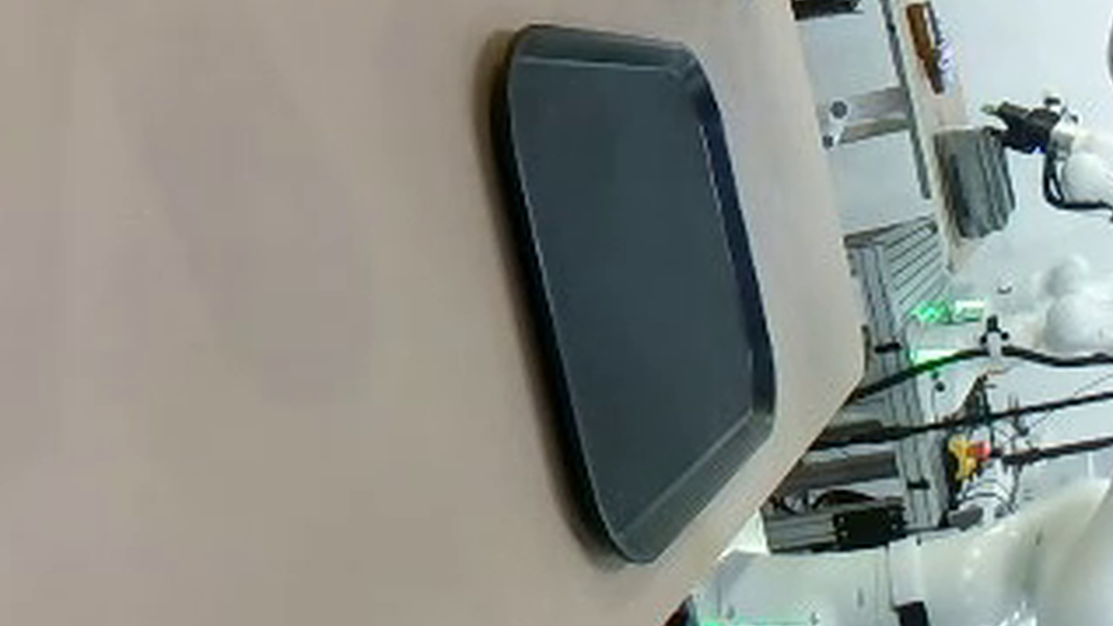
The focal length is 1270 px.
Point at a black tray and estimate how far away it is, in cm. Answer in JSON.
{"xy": [603, 117], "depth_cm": 69.2}
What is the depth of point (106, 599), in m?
0.295
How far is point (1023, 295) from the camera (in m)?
2.564
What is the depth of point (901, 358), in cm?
229.3
